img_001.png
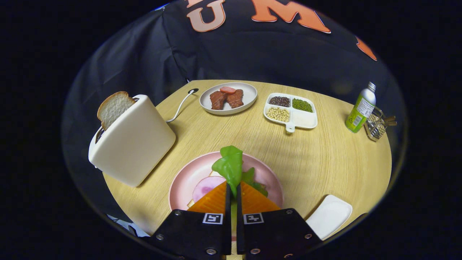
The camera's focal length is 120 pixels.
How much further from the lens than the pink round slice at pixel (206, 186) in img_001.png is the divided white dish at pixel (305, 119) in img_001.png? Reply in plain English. Seen from the camera, the divided white dish at pixel (305, 119) in img_001.png lies further off than the pink round slice at pixel (206, 186) in img_001.png by about 0.097 m.
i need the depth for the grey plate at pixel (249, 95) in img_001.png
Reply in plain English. The grey plate at pixel (249, 95) in img_001.png appears at a camera distance of 0.412 m.
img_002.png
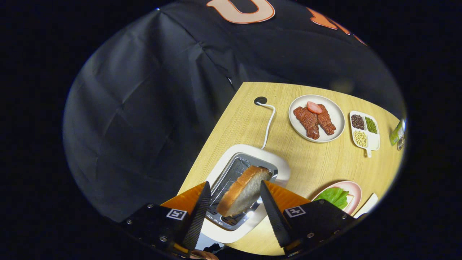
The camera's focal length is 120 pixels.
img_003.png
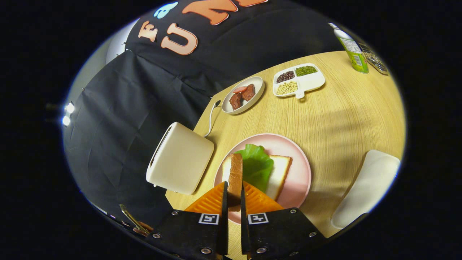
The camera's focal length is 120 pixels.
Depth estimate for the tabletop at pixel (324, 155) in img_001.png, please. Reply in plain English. The tabletop at pixel (324, 155) in img_001.png is at a depth of 0.213 m.
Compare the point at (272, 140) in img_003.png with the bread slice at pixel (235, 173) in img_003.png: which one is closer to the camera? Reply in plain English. The nearer to the camera, of the point at (272, 140) in img_003.png and the bread slice at pixel (235, 173) in img_003.png, is the bread slice at pixel (235, 173) in img_003.png.
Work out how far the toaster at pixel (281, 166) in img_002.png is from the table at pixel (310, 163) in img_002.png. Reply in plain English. The actual distance between the toaster at pixel (281, 166) in img_002.png and the table at pixel (310, 163) in img_002.png is close to 0.200 m.
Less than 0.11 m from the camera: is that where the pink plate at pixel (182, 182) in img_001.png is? No.
